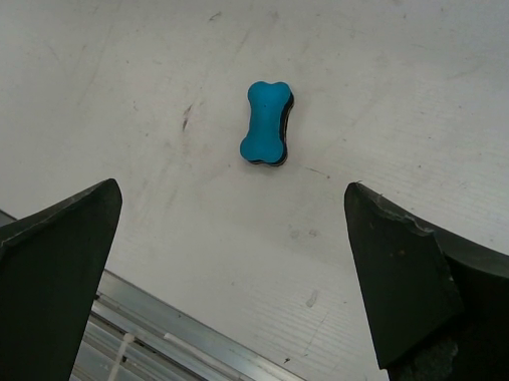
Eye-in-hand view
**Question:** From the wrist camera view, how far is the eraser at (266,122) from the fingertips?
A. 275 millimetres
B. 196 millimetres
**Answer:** B. 196 millimetres

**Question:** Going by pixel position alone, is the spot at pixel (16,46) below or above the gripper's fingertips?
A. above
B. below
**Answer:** A. above

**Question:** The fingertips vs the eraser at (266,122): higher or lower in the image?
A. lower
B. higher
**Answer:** A. lower

